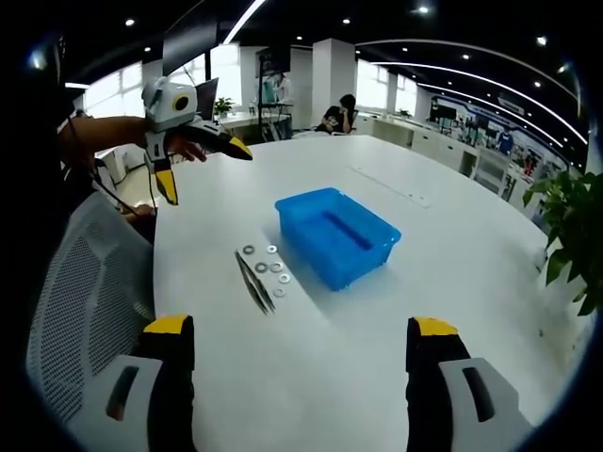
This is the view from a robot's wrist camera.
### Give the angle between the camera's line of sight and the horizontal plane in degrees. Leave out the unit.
37

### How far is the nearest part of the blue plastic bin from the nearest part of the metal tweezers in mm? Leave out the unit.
66

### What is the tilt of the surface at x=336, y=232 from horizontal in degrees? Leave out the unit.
1

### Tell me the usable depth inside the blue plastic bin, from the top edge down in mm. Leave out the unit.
51

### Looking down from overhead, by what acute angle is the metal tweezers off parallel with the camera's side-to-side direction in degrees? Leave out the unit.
58

